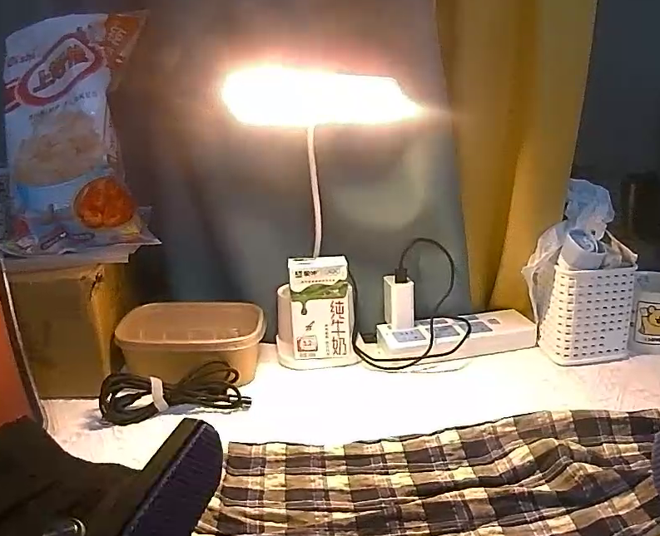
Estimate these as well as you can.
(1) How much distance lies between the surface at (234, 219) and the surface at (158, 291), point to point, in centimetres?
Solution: 15.0 cm.
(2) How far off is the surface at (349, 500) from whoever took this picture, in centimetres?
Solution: 34.0 cm.
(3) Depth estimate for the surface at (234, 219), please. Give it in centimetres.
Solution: 58.5 cm.
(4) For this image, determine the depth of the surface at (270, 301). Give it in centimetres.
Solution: 62.0 cm.
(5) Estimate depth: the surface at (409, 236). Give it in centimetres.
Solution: 57.4 cm.
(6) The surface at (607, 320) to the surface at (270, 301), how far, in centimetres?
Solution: 39.6 cm.
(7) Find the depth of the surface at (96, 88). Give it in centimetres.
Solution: 51.9 cm.
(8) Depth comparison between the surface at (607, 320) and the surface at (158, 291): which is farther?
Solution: The surface at (158, 291).
